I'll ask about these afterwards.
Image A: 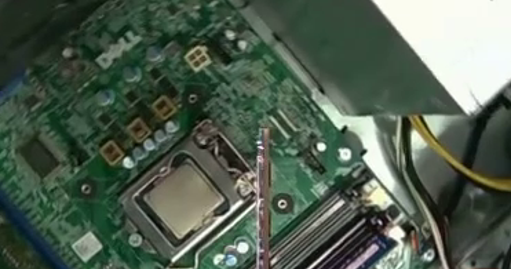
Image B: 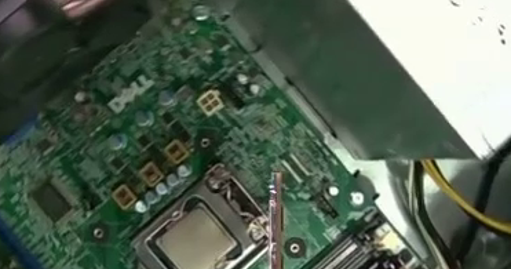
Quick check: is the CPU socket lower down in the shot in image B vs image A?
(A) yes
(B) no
A
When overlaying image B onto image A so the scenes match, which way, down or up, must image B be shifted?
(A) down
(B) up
B
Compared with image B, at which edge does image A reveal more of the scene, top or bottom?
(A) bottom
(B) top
A
